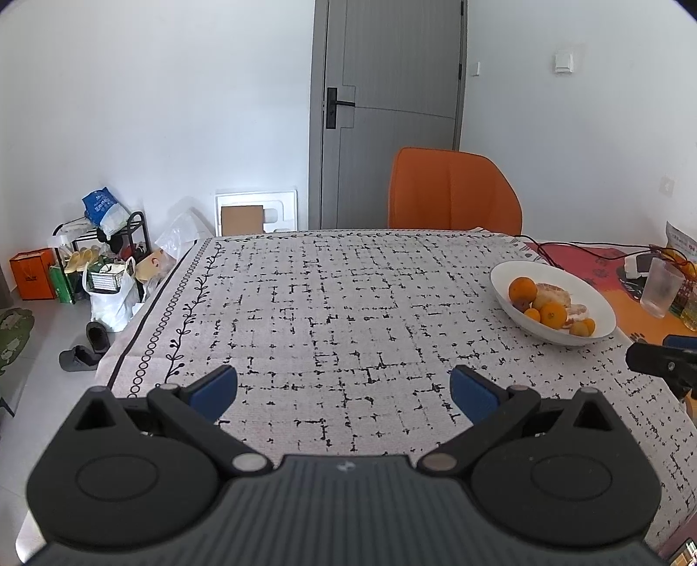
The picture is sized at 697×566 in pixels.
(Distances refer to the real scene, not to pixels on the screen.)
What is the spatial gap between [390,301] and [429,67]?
1.708 metres

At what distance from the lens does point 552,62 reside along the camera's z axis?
0.853m

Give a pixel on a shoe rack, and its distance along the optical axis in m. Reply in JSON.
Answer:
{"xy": [93, 236], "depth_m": 1.462}

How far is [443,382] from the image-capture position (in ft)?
0.978

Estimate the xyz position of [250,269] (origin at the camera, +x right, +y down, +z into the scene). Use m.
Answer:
(-0.146, -0.034, 0.484)

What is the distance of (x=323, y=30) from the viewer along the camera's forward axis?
129.1cm

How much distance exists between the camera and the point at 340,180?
173.9 centimetres

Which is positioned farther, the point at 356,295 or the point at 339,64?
the point at 339,64

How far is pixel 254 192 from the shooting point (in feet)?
5.576

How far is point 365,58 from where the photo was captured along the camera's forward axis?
1.410 meters

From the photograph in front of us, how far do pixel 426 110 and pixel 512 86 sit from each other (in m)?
0.565

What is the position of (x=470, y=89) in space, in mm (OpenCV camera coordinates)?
(710, -1151, 1487)

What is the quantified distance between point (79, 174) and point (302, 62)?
1481 millimetres

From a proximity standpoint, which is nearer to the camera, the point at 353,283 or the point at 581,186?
the point at 353,283

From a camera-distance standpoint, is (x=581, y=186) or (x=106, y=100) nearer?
(x=581, y=186)

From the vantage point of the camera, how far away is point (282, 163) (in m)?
1.653

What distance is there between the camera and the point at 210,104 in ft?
4.631

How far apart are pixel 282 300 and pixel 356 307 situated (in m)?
0.094
